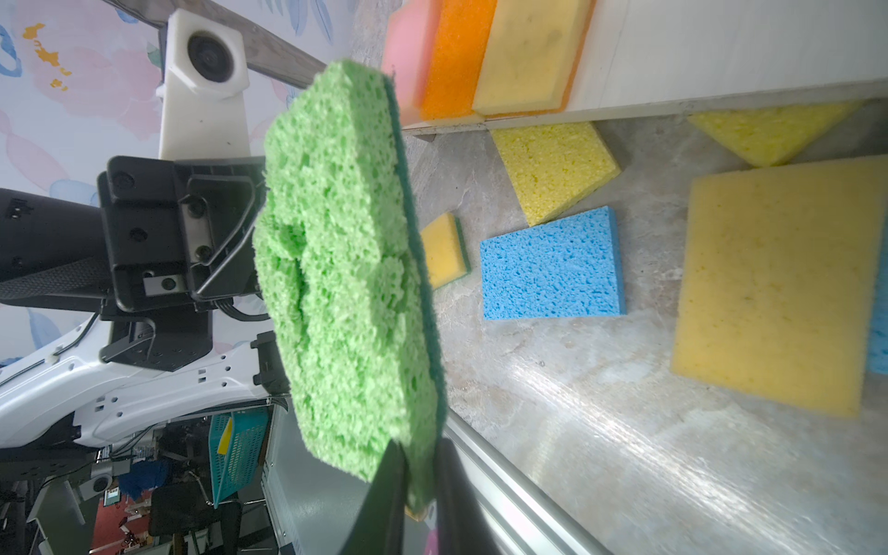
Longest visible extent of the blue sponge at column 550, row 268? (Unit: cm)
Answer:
12.2 cm
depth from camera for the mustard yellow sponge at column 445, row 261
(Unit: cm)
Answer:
35.4 cm
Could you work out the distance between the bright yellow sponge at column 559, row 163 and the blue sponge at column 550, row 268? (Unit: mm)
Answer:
85 mm
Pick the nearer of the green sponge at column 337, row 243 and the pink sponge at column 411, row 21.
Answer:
The green sponge
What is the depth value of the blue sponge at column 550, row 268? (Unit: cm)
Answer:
26.6 cm
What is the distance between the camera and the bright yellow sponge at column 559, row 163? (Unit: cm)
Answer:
26.5 cm
